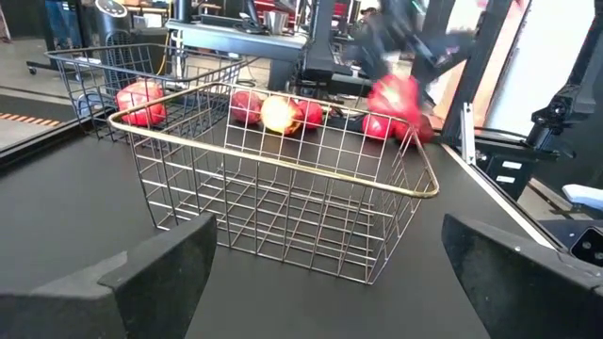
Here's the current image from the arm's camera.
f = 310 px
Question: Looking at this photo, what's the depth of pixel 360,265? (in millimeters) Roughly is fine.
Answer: It's roughly 329 mm from the lens.

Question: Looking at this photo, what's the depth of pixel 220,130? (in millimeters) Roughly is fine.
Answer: It's roughly 615 mm from the lens.

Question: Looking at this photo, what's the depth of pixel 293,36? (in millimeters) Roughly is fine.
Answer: It's roughly 1171 mm from the lens.

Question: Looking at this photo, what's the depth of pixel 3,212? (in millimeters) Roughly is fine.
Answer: It's roughly 323 mm from the lens.

